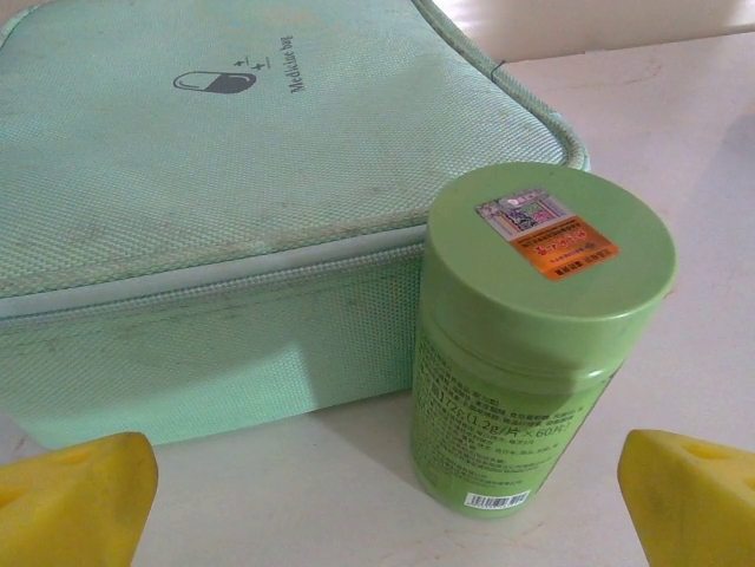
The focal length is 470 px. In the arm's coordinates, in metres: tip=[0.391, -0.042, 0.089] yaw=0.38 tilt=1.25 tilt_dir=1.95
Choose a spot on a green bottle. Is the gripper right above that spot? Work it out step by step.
Green bottle: pixel (531, 332)
Spot straight below the gripper: (387, 563)
Error right in the picture ≈ 0.025 m
Error up in the picture ≈ 0.009 m
Picture right, in the arm's axes = (cos(yaw), sin(yaw)) = (cos(0.38), sin(0.38)) = (0.929, 0.371)
Picture up, in the arm's axes = (-sin(yaw), cos(yaw)) = (-0.371, 0.929)
Move = error right × picture right + error up × picture up = 0.025 × (0.929, 0.371) + 0.009 × (-0.371, 0.929) = (0.020, 0.018) m
Target = tip + move = (0.391, -0.042) + (0.020, 0.018) = (0.411, -0.024) m
Length of the move = √(0.020² + 0.018²) = 0.027 m
Lined up (within 0.02 m)? 0.027 ≥ 0.02, so no
